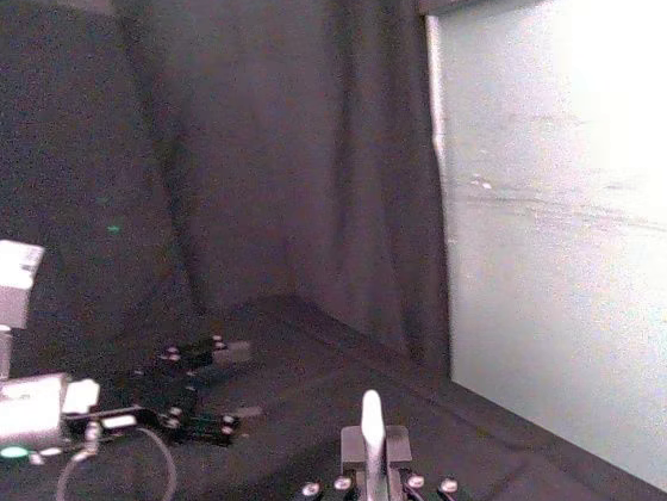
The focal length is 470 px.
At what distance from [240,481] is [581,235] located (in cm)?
58.1

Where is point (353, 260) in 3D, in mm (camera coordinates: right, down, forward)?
(39, 20, 930)

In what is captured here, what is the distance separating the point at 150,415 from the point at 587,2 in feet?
2.33

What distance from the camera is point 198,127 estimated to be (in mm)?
784

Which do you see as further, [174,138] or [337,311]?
[337,311]

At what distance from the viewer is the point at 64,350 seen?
0.77 meters

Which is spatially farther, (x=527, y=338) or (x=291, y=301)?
(x=291, y=301)

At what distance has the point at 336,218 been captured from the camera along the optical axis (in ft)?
2.96

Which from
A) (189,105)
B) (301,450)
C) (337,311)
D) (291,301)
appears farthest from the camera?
(337,311)

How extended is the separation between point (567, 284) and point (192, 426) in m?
0.61

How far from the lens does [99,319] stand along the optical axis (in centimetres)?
78.3

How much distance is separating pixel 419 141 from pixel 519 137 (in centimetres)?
18.0

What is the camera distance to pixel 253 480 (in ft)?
1.46

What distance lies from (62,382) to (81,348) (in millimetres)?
459

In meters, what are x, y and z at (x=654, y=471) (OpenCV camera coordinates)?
(0.485, 0.334, 0.683)

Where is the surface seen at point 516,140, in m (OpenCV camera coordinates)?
(0.295, -0.178, 0.753)

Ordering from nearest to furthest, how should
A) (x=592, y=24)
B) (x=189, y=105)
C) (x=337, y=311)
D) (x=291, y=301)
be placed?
(x=592, y=24) → (x=189, y=105) → (x=291, y=301) → (x=337, y=311)

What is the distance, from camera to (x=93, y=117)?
709mm

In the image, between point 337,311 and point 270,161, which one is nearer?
point 270,161

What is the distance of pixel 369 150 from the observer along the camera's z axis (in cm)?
87.2

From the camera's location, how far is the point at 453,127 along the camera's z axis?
856 mm

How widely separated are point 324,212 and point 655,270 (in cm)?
53.8

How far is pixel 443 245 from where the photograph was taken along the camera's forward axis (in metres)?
0.91
